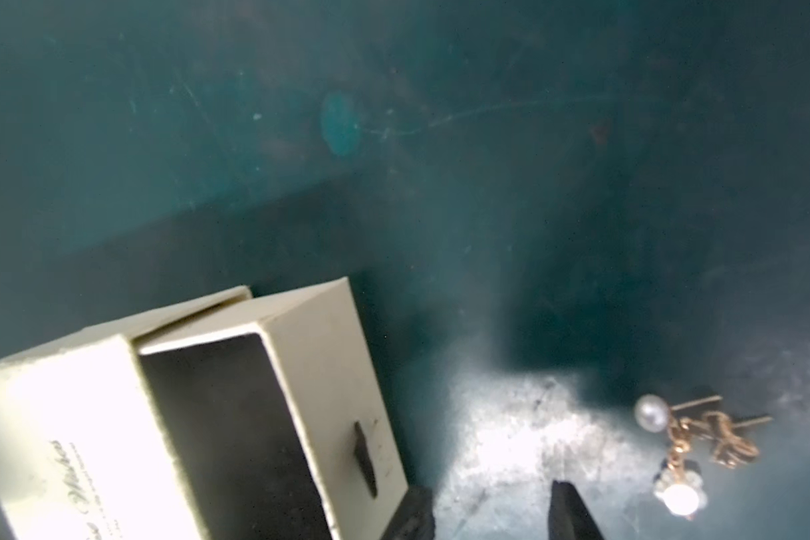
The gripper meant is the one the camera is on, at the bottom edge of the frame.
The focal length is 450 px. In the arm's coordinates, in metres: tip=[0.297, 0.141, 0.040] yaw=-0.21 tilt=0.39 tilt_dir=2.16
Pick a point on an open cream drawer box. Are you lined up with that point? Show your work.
Open cream drawer box: pixel (72, 477)
Where the gripper would land: (504, 438)
Offset right in the image: about -0.109 m
Offset up in the image: about -0.008 m
Image right, in the arm's axes = (cos(yaw), sin(yaw)) = (cos(-0.21), sin(-0.21)) = (0.978, -0.208)
Image up, in the arm's axes = (-sin(yaw), cos(yaw)) = (0.208, 0.978)
Move = offset right * image right + offset up * image up = -0.109 * (0.978, -0.208) + (-0.008) * (0.208, 0.978) = (-0.108, 0.015) m
Goal = tip + move = (0.297, 0.141) + (-0.108, 0.015) = (0.189, 0.156) m
Length of the move = sqrt((-0.108)^2 + 0.015^2) = 0.109 m
Lined up (within 0.02 m)? 0.109 >= 0.02, so no
